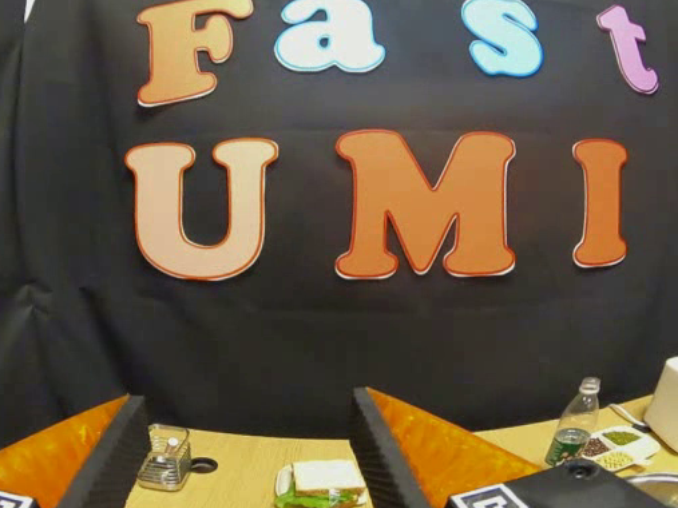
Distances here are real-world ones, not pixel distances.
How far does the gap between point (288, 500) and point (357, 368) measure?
0.339 metres

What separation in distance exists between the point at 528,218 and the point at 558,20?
21.59 inches

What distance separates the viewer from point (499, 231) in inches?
31.24

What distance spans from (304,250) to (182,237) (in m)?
0.245

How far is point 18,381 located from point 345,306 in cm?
72.1

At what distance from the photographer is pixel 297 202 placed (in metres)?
0.801

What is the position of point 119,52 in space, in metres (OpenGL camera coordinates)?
(-0.489, 0.528, -0.790)

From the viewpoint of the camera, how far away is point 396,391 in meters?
0.825

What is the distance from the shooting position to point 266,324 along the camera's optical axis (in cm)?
81.9

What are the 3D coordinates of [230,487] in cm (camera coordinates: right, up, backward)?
(-14.7, -44.0, -59.2)

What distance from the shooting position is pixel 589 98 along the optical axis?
2.560 ft

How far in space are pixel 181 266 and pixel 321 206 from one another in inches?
12.20

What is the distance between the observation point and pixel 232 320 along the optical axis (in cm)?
82.1

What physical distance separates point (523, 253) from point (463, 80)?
1.325 feet

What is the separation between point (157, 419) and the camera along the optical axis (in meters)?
0.850

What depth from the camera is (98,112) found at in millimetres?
816

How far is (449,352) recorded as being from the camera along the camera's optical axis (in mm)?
816

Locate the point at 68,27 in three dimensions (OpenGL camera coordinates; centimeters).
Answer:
(-64.4, 63.7, -76.2)
